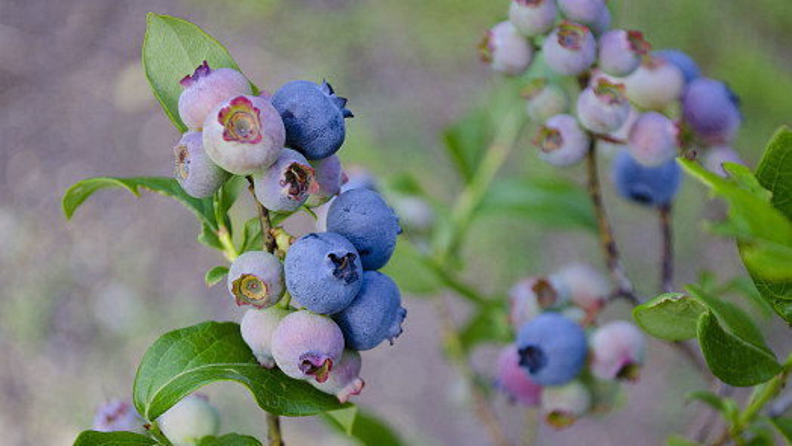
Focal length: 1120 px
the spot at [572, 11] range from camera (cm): 24.8
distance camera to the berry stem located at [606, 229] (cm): 29.0
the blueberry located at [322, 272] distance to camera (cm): 19.5
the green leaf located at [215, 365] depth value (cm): 21.2
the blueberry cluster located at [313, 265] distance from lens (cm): 19.6
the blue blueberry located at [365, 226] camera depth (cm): 20.8
